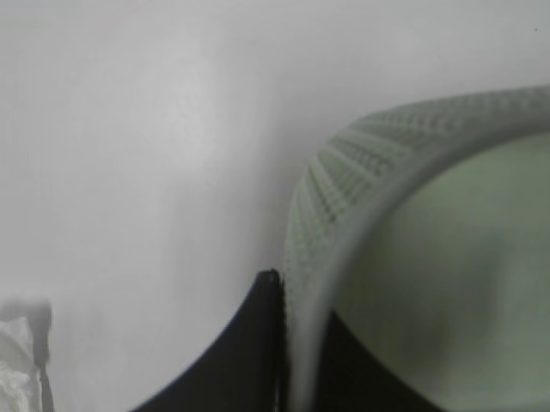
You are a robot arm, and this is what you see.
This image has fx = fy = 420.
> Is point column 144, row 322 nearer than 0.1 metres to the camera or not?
no
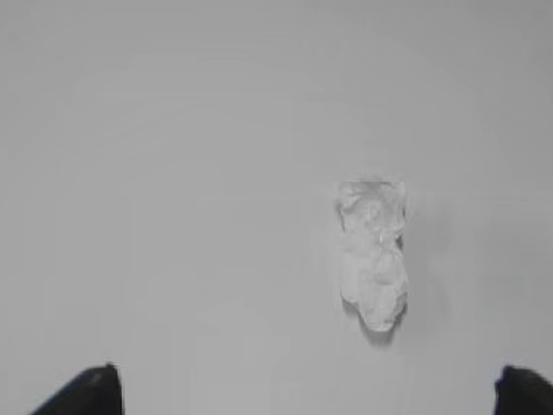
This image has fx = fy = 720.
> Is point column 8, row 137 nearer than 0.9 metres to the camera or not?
yes
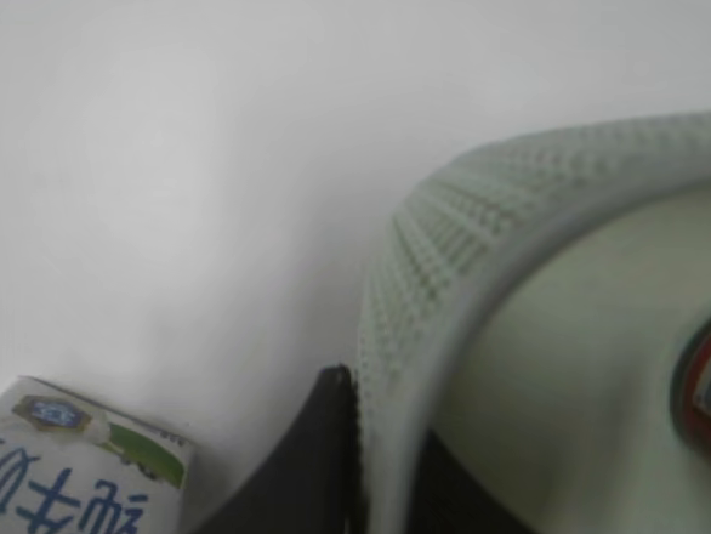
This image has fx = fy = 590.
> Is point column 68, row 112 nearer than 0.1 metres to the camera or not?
no
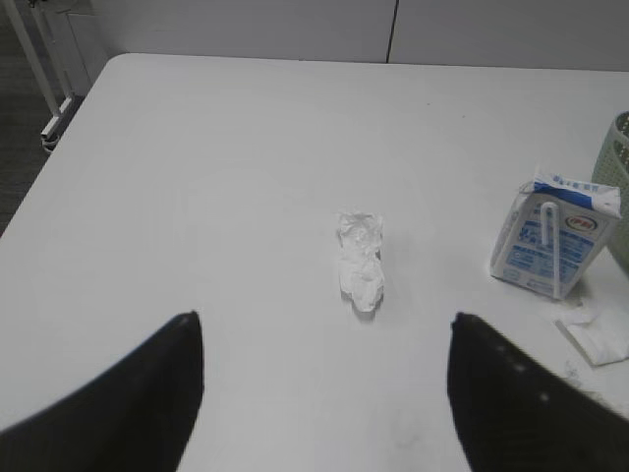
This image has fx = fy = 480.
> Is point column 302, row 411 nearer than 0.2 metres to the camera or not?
no
